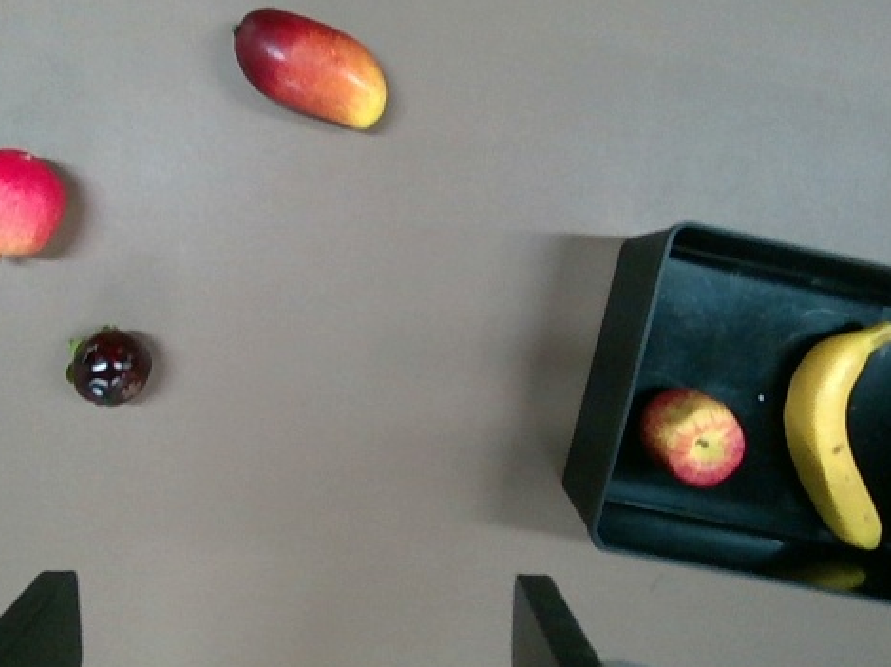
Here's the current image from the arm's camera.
Must the jaws be moved left so they line up with the box located at (x=606, y=422)?
=> no
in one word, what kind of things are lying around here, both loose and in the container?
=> fruit
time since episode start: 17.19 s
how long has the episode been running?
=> it's been running for 17.19 s.
What distance is the box located at (x=606, y=422) from the camera at (inches)?
=> 21.5 in
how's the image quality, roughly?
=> a bit soft and grainy
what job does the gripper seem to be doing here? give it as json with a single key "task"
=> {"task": "putting items into a container"}
